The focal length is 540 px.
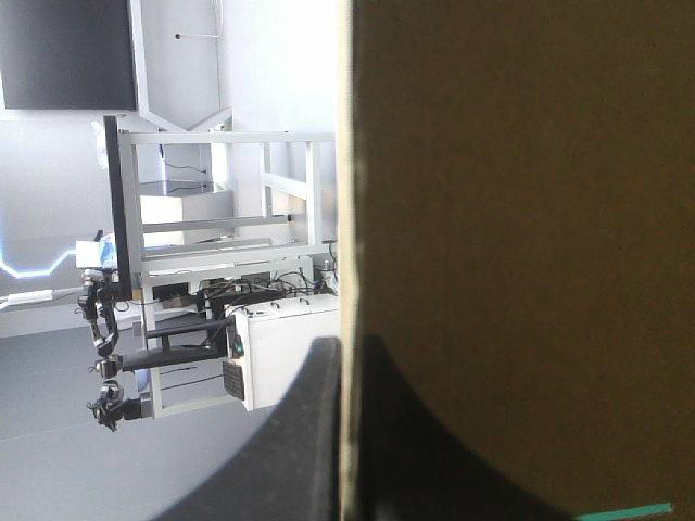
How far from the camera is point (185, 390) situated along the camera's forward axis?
2.821 metres

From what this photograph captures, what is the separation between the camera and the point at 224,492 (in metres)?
0.064

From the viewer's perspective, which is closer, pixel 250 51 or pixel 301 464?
pixel 301 464

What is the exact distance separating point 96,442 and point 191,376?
877mm

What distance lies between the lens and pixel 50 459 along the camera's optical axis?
3046 mm

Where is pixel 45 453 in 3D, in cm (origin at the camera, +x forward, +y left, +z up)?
(308.7, 169.7, -125.0)

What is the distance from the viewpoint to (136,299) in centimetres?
253.9

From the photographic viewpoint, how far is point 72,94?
12.930 ft

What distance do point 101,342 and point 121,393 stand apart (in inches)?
10.13

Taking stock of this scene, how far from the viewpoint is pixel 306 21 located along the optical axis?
2.819 metres

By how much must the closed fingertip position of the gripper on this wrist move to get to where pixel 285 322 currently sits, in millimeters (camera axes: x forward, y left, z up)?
(2266, 262, -365)

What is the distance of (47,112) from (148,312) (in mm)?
2208

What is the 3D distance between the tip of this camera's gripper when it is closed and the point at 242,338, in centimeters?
232.0

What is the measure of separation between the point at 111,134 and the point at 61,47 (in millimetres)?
2251

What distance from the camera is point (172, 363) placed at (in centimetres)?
238.7

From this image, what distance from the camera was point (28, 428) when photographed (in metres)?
3.263

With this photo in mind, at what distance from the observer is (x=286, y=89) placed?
318.7cm

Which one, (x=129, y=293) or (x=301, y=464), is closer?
(x=301, y=464)

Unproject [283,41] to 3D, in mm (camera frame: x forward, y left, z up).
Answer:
(3147, 347, 1123)

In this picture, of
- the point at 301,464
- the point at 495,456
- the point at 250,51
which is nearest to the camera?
the point at 301,464

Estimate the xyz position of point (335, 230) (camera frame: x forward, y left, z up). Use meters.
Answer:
(2.856, 0.046, 0.017)

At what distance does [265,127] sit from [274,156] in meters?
0.289

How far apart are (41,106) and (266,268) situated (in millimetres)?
2367

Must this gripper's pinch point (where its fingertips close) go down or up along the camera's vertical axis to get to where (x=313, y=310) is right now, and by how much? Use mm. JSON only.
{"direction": "down", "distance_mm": 325}

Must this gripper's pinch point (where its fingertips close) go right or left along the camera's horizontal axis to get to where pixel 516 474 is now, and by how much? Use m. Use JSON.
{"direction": "right", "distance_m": 0.042}

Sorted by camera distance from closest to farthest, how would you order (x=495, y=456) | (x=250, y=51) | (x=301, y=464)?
(x=301, y=464) < (x=495, y=456) < (x=250, y=51)

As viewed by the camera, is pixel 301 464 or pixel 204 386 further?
pixel 204 386
